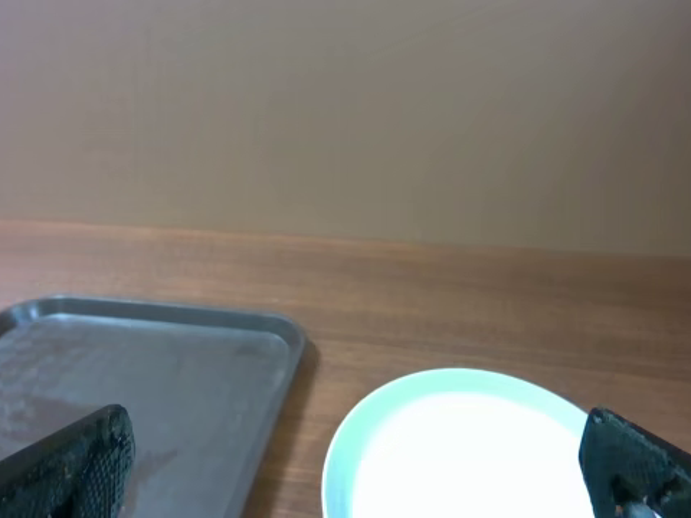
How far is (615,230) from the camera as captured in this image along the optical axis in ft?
1.88

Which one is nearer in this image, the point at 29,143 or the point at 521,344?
the point at 521,344

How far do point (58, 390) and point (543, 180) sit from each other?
0.54 metres

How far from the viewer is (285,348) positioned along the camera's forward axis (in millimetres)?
412

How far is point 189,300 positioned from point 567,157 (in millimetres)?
458

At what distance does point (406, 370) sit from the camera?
38.7cm

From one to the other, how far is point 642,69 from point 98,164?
67.7 centimetres

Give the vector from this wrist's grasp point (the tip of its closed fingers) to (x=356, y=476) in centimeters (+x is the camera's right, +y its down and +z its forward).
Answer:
(0.5, 9.8, 18.9)

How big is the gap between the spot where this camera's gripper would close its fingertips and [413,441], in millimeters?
238

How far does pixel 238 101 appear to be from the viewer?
22.50 inches

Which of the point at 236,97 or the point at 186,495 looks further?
the point at 236,97

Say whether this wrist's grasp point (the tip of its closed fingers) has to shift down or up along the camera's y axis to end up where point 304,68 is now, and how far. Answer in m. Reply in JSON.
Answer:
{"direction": "up", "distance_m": 0.256}

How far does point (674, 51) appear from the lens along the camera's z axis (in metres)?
0.47

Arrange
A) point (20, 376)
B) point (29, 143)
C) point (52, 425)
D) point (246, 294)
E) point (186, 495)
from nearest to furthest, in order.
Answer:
1. point (186, 495)
2. point (52, 425)
3. point (20, 376)
4. point (246, 294)
5. point (29, 143)

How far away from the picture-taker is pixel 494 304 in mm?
477

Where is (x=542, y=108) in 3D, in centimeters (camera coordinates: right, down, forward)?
(22.3, -17.0, 52.0)

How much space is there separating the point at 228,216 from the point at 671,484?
62.4 cm

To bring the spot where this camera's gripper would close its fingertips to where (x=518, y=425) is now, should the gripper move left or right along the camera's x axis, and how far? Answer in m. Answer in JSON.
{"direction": "right", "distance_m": 0.116}

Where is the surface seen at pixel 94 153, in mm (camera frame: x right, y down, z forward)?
(-339, -143, 635)

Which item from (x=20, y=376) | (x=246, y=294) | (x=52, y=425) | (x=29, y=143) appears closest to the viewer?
(x=52, y=425)

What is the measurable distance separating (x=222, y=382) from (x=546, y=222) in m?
0.43

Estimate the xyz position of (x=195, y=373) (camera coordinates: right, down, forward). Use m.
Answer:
(-0.122, 0.093, 0.383)

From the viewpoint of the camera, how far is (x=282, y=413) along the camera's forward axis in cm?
34.4

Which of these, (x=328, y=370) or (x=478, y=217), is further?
(x=478, y=217)

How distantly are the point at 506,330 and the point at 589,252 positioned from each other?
23.0 cm

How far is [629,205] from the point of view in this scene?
0.55 m

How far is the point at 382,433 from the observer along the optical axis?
0.31 m
